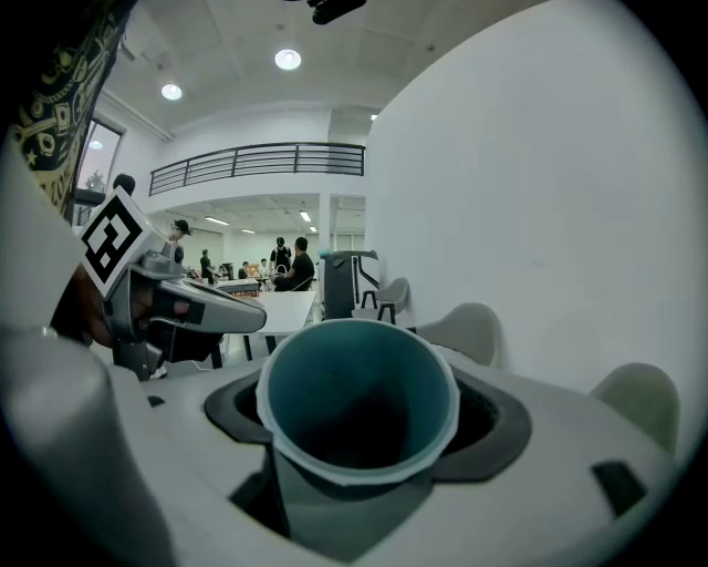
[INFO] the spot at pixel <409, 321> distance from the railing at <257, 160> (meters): 4.44
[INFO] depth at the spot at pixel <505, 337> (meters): 0.57
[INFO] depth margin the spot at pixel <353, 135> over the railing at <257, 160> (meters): 0.45
